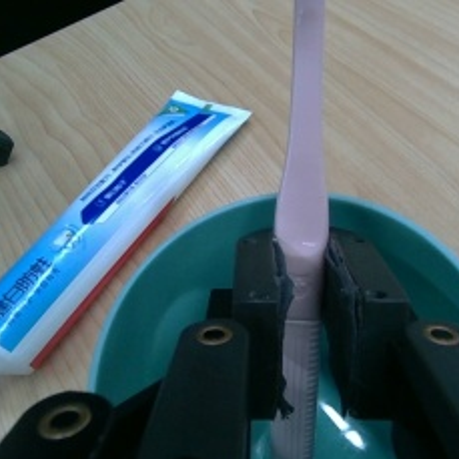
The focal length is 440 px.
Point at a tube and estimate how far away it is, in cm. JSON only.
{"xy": [19, 321], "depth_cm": 18.3}
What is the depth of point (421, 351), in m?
0.07
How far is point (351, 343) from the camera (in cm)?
7.7
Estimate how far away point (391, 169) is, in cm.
24.0
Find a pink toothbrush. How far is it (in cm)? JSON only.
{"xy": [301, 225], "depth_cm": 9.5}
